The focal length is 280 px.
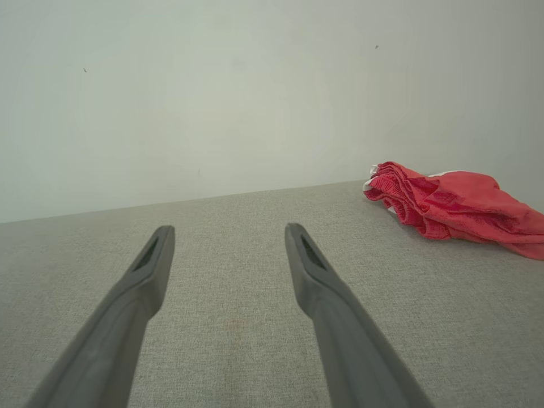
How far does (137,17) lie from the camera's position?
0.516m

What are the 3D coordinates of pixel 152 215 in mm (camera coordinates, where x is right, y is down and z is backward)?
(-193, 18, -429)

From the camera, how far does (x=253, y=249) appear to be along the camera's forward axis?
0.318 metres

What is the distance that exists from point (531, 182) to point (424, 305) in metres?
0.639

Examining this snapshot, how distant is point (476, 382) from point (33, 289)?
41.6cm

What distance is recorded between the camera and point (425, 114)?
0.610m

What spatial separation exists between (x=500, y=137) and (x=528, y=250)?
1.478 ft

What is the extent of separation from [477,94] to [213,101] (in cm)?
52.4

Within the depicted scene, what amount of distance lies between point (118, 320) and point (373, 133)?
63.5 centimetres

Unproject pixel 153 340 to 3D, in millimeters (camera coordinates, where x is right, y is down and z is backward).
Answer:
(-100, 115, -217)

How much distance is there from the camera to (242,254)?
311 mm

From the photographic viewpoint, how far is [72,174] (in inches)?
24.57

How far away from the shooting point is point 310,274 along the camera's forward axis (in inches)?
3.48

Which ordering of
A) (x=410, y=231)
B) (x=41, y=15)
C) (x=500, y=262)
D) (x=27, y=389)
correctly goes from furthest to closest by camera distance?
(x=41, y=15), (x=410, y=231), (x=500, y=262), (x=27, y=389)

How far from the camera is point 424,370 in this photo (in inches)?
7.49

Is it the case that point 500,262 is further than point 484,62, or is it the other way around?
point 484,62

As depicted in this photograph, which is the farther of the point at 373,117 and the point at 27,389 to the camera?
the point at 373,117

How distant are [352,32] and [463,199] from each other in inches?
16.01

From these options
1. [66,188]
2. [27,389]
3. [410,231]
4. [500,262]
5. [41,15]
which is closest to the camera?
[27,389]

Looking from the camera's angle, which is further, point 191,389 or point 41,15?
point 41,15

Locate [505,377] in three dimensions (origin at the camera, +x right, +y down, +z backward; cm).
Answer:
(15.2, 11.2, -18.2)

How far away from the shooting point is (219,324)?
228 mm

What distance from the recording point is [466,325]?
0.219 meters
